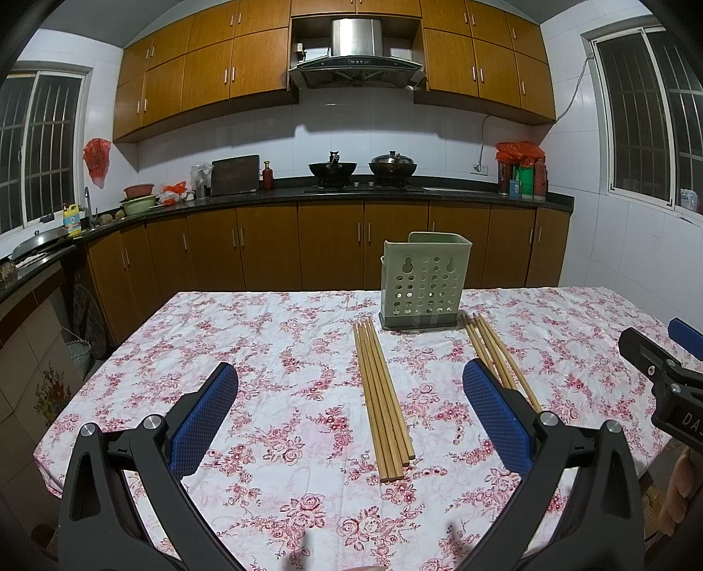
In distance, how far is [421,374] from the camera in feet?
1.069

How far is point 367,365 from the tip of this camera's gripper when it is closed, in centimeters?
22.7

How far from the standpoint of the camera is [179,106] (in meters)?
1.356

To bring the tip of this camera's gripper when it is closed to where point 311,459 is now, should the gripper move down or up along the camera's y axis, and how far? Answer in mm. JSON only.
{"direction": "down", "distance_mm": 128}

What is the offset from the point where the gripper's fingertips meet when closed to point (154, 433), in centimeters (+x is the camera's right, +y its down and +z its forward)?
(-6.0, 1.1, -7.3)

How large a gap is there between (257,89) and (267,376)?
1.817 m

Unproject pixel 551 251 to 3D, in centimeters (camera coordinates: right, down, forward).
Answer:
(148.2, -24.9, 159.2)

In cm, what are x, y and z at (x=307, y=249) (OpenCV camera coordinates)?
(-25.5, -21.3, 159.0)

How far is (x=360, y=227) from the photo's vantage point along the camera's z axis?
5.069 feet

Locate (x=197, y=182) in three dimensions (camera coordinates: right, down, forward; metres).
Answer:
(-1.234, -0.829, 1.827)

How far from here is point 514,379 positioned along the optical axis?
0.299 metres

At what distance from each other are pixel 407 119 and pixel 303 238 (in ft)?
4.143

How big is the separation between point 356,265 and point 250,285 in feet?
2.286

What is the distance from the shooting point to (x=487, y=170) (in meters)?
1.918

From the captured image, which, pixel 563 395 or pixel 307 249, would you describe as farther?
pixel 307 249

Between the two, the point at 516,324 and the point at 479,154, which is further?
the point at 479,154

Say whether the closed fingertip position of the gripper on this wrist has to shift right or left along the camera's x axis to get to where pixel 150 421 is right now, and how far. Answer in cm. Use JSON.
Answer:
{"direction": "left", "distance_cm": 6.5}

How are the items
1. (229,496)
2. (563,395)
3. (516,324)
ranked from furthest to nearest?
1. (516,324)
2. (563,395)
3. (229,496)

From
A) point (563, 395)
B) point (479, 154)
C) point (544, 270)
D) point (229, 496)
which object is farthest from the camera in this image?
point (479, 154)

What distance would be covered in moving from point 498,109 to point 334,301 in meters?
2.083

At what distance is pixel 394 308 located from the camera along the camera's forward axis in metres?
0.417

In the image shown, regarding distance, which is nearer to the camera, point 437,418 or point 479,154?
point 437,418

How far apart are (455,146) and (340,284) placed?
4.724ft

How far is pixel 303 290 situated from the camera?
1692 mm

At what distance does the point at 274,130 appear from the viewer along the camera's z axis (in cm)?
181.0

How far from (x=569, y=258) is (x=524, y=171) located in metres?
0.762

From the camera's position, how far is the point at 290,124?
5.895ft
